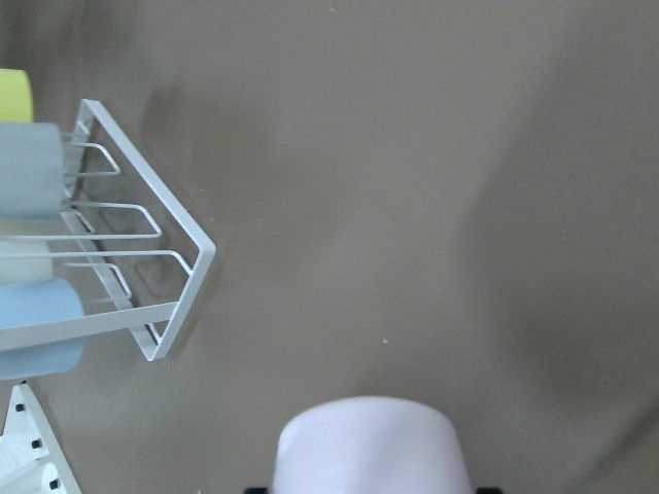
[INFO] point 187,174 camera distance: 38.4 centimetres.
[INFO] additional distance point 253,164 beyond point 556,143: 12.5 centimetres.
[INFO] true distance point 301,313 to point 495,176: 15.3 centimetres.
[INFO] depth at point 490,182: 23.0 centimetres.
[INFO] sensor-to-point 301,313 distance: 31.5 centimetres.
